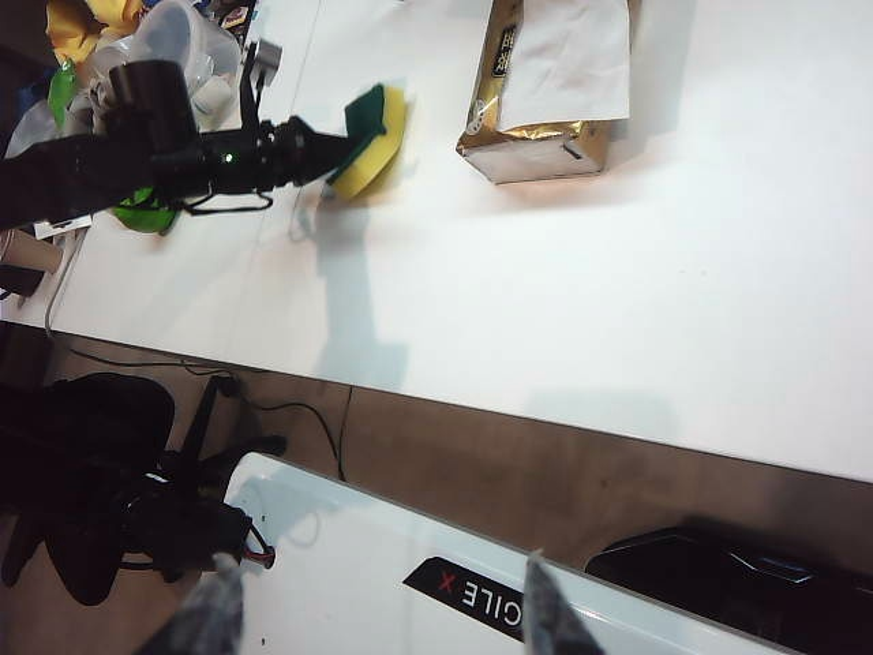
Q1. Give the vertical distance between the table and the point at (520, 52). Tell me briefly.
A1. Relative to the table, the height of the point at (520, 52) is 6.4 cm.

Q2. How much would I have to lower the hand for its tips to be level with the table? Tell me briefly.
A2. To bring its tips level with the table, the hand must descend 28.0 cm.

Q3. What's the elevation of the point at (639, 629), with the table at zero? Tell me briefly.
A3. The point at (639, 629) is 0.0 cm above the table.

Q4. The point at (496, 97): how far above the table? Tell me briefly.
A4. Measured up from the table, the point at (496, 97) is at 6.5 cm.

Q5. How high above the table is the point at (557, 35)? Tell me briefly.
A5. Measured up from the table, the point at (557, 35) is at 6.2 cm.

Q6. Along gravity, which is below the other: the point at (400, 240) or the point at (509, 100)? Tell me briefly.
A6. Of the point at (400, 240) and the point at (509, 100), the point at (400, 240) is lower.

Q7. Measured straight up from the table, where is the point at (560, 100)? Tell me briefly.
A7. The point at (560, 100) is 5.3 cm above the table.

